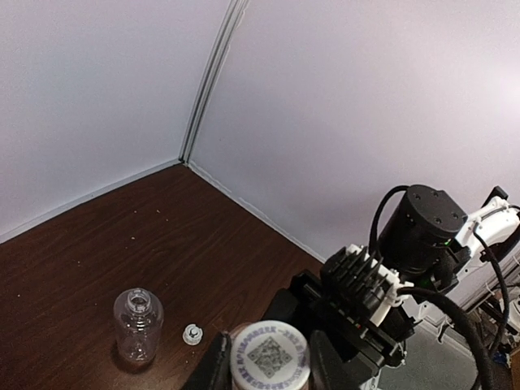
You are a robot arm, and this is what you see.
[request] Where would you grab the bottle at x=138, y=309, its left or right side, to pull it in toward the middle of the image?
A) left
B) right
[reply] B
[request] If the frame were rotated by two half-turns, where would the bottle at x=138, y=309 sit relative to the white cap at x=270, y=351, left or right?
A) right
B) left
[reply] B
